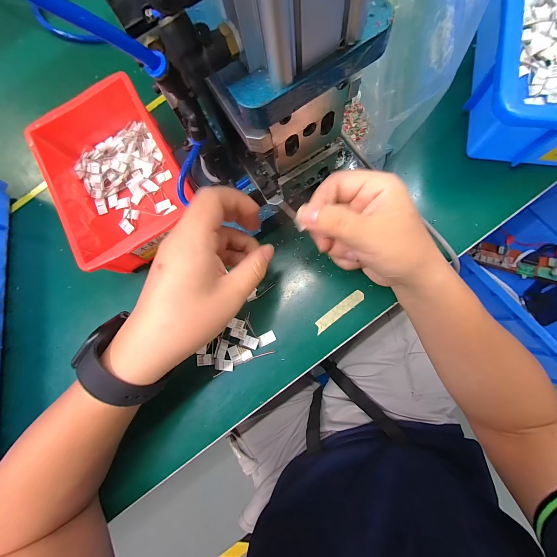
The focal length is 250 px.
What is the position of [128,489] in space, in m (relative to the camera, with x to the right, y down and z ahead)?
(-0.155, 0.218, 0.262)

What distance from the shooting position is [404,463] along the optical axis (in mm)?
324

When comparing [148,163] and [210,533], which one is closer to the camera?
[148,163]

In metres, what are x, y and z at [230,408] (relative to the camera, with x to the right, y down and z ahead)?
(-0.051, 0.138, 0.271)

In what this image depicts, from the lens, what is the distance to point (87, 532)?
0.215 m

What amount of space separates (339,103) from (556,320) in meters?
0.930

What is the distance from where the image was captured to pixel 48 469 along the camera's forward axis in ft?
0.599

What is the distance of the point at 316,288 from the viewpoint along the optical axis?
282mm

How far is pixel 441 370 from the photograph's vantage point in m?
0.282

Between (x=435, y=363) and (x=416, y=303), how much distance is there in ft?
0.317

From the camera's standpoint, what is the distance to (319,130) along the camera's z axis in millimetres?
186

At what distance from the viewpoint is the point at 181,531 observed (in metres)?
0.834

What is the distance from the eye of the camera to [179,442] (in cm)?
27.2

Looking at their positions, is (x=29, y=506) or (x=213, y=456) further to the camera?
(x=213, y=456)

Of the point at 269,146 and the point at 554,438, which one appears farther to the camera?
the point at 554,438

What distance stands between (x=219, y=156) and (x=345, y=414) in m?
0.432

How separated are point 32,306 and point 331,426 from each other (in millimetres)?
458

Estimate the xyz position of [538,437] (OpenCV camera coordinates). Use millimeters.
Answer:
(245, 149, 239)

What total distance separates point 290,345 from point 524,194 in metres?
0.297

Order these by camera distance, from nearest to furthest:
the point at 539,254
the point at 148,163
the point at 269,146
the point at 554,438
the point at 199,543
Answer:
the point at 269,146 → the point at 554,438 → the point at 148,163 → the point at 539,254 → the point at 199,543

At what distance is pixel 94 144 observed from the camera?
0.334 metres

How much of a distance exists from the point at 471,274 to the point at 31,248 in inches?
30.66

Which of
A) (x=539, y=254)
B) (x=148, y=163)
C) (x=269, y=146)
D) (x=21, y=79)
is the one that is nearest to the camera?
(x=269, y=146)
